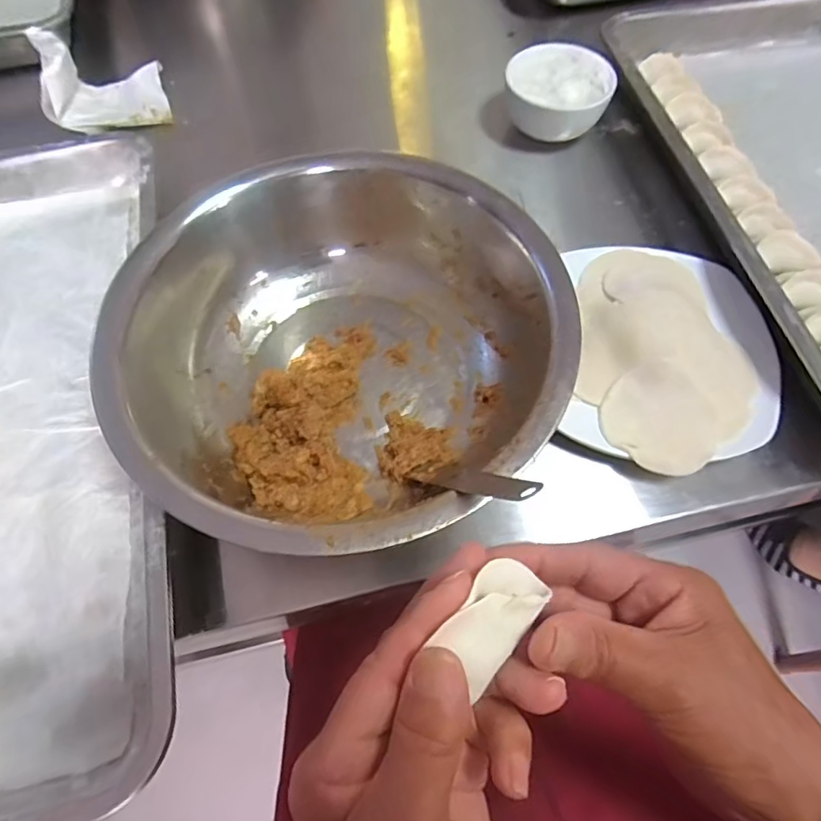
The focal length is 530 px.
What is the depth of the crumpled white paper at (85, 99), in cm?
51.6
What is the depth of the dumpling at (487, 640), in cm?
20.3
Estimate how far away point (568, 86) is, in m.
0.474
